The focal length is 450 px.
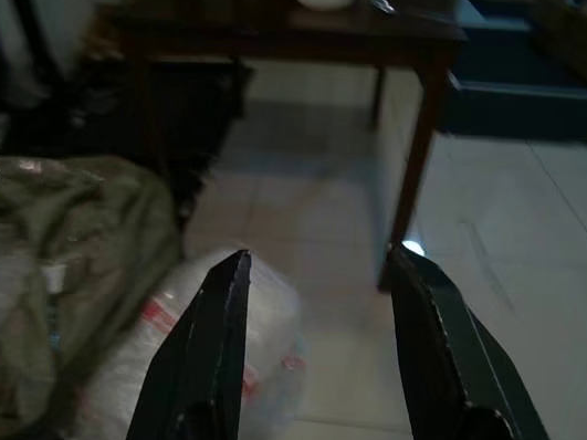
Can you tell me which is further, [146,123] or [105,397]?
[146,123]

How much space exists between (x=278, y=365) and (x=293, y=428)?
0.518 ft

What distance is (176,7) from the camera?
2.866ft

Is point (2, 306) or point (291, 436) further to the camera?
point (291, 436)

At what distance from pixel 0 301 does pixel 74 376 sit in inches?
5.85

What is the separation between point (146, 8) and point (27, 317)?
0.62 meters

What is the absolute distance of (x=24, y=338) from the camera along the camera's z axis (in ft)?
1.87

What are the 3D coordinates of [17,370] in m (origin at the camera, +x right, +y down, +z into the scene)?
(-0.334, 0.182, 0.542)

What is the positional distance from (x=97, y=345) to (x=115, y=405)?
9.3 cm

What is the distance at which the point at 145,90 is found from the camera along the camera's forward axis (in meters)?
0.90

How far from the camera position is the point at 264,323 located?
2.602ft

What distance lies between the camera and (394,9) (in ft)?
2.94

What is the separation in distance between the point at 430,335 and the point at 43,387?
0.60 m

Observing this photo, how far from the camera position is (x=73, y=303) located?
0.64 meters

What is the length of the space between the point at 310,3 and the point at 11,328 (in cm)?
76.2

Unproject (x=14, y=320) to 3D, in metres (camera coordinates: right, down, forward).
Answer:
(-0.361, 0.129, 0.578)

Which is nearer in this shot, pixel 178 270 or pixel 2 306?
pixel 2 306

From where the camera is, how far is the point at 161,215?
0.87m

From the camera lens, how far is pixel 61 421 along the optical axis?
2.209ft

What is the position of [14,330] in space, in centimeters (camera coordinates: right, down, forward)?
(-35.6, 14.1, 57.2)

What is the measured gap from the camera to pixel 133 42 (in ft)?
2.76
